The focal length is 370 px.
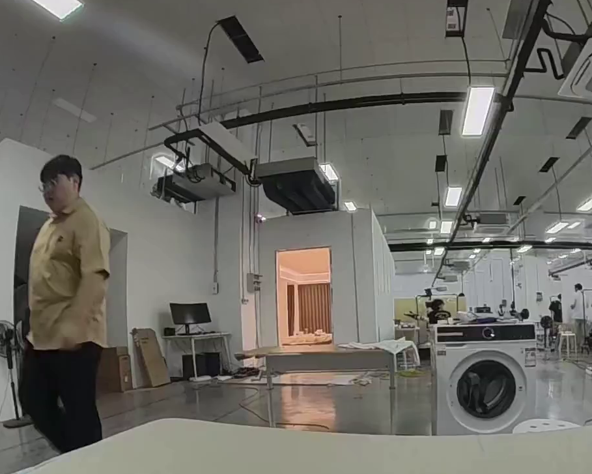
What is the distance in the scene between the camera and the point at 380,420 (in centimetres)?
279.9

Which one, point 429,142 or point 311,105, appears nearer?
point 311,105

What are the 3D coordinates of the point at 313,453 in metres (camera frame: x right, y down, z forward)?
(0.027, 0.477, 0.722)

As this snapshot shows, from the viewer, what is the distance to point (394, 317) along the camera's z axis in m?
7.34

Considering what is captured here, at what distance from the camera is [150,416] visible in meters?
3.27

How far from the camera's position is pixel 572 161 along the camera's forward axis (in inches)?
306.58

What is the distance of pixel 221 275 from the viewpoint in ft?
22.41

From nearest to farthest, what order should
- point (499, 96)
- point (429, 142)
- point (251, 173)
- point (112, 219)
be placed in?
point (499, 96), point (112, 219), point (251, 173), point (429, 142)

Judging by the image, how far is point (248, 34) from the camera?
5376 millimetres

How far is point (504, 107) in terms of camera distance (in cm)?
413.5

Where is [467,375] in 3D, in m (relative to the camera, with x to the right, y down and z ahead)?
(0.961, 0.755, 1.805)

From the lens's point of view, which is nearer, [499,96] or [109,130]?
[499,96]

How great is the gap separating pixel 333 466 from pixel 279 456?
0.14m

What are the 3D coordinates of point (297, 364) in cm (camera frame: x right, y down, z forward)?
(-0.3, 68.6, 193.0)

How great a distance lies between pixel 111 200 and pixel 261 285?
3.35 m

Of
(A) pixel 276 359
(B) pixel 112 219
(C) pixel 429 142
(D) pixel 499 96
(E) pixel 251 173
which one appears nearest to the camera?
(A) pixel 276 359

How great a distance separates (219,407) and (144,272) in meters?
2.74

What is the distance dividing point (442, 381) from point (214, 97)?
6.47m

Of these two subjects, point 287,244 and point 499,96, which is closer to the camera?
point 499,96

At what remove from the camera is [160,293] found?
19.057ft

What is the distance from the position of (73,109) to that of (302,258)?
565.1 centimetres

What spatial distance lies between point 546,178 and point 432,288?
15.072 ft

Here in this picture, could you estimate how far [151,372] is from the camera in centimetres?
495.3
